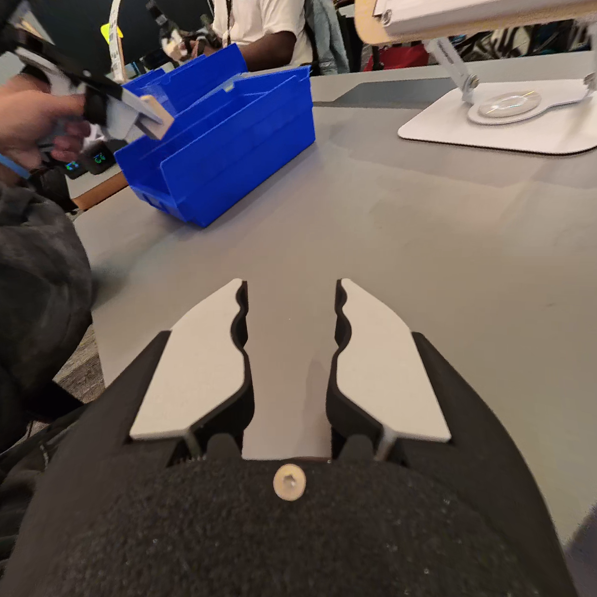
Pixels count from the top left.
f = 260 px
Prompt: Give me the range from the camera to the spot at pixel (108, 281). In m, please. Round it. Just the number.
Response: 0.38

Prompt: Give me the depth of the spot at pixel (74, 383). In m, please. Round it. Just the number.
Response: 1.31

Prompt: Camera-to-spot at pixel (220, 429) range in m? Round it. Just the number.
Response: 0.07

